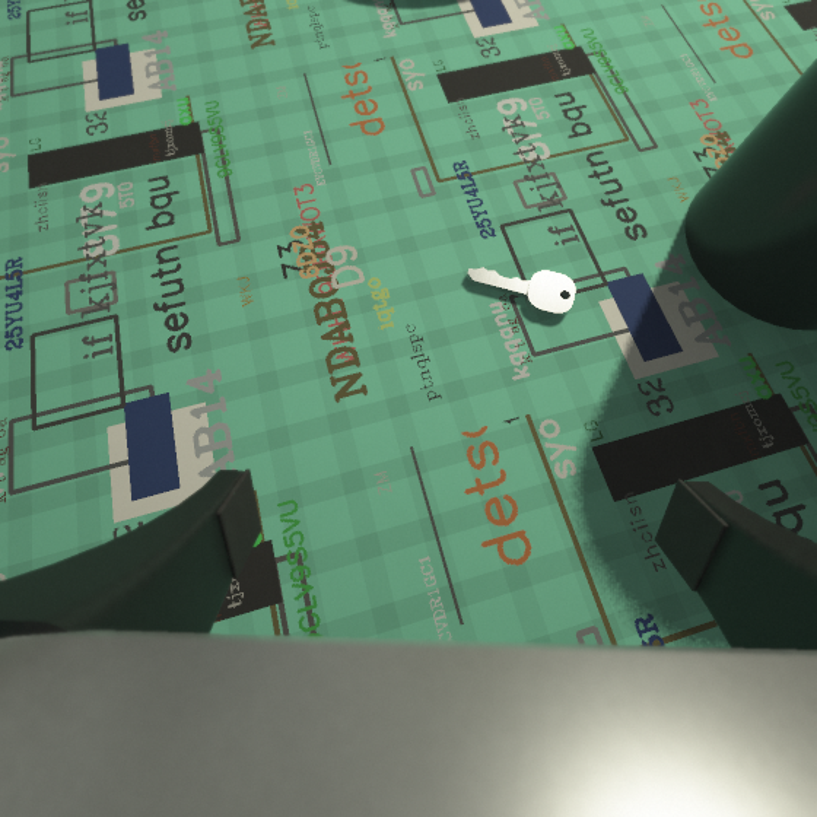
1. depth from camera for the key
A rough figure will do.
Roughly 154mm.
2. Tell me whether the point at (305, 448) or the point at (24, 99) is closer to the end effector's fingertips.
The point at (305, 448) is nearest.
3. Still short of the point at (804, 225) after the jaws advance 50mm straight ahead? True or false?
True
